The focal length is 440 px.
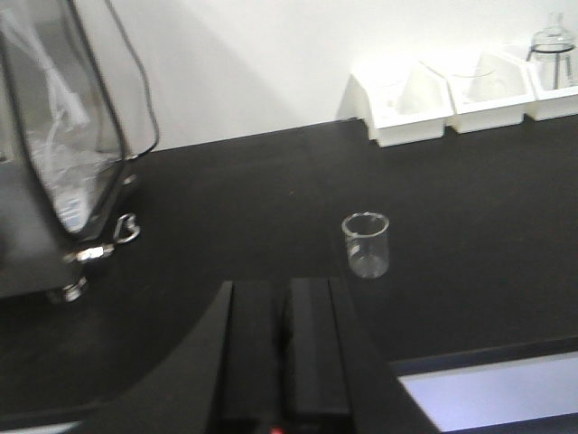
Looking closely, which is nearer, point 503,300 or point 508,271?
point 503,300

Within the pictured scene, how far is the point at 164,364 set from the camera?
0.282ft

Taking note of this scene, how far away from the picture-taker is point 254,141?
1072 mm

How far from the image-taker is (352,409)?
0.237 feet

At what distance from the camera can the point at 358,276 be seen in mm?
591

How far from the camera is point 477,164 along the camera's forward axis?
79.9 centimetres

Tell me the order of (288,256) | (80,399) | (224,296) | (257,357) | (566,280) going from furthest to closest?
(288,256) → (566,280) → (80,399) → (224,296) → (257,357)

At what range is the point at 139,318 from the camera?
1.933ft

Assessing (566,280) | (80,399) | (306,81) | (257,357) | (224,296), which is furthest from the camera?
(306,81)

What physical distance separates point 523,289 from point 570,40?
0.630 m

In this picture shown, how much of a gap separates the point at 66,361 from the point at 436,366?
42.8cm

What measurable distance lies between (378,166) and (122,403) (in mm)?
814

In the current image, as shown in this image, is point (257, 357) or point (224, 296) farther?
point (224, 296)

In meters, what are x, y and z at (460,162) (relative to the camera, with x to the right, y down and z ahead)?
(0.329, -0.063, 0.815)

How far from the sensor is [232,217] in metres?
0.777

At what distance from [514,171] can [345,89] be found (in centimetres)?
45.0

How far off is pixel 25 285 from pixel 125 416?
639 millimetres

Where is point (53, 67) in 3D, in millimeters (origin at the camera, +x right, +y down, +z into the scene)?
(-388, -223, 773)

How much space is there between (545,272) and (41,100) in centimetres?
78.6

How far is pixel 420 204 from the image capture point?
71.5 cm

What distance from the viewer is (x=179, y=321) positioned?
0.572 m

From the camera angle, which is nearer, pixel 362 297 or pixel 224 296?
pixel 224 296

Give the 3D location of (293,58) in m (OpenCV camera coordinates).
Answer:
(0.034, -0.320, 1.031)
